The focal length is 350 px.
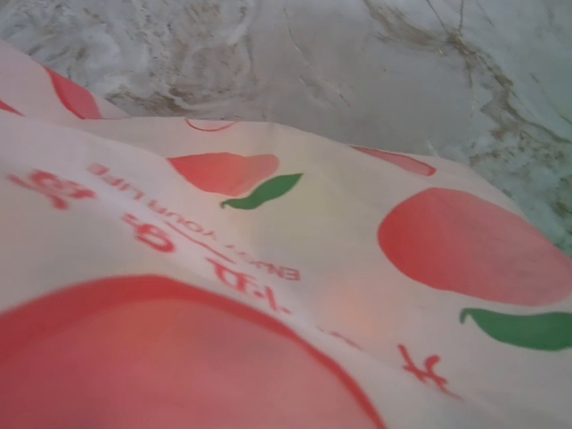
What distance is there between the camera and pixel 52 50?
31.3 cm

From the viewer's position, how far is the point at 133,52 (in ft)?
0.993

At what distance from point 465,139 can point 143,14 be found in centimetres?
28.9

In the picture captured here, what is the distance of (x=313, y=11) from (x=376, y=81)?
8.0 centimetres

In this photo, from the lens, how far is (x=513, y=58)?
0.868 feet

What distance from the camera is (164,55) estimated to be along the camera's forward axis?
0.979ft

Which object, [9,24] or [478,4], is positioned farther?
[9,24]

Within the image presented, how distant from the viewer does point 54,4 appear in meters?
0.323

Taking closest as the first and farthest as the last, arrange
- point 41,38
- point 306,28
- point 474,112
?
point 474,112, point 306,28, point 41,38

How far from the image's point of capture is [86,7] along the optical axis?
318 mm

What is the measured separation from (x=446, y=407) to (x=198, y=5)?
0.330m

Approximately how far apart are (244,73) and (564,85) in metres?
0.234

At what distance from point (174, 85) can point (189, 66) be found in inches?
0.79

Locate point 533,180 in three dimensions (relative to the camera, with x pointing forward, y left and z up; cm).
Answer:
(24.6, -16.8, 2.2)

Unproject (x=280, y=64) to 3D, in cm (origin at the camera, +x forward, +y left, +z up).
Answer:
(28.5, 0.6, 11.4)

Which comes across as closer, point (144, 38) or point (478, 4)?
point (478, 4)

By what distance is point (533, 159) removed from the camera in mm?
249

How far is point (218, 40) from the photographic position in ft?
0.969

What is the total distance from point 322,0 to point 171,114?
0.154 m

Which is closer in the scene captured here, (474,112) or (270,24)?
(474,112)

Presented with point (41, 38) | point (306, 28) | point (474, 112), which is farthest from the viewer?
point (41, 38)

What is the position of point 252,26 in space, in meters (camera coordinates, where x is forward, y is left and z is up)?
(0.294, 0.030, 0.149)

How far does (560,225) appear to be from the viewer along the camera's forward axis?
9.42 inches
